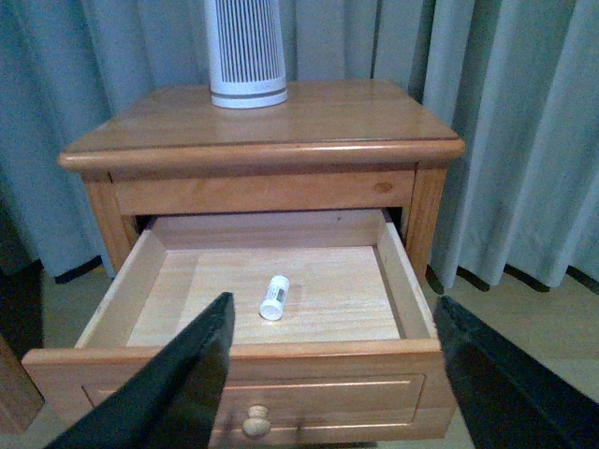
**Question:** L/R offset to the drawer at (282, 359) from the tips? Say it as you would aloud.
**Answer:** Two centimetres left.

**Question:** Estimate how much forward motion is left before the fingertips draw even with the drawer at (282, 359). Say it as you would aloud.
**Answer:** Thirteen centimetres.

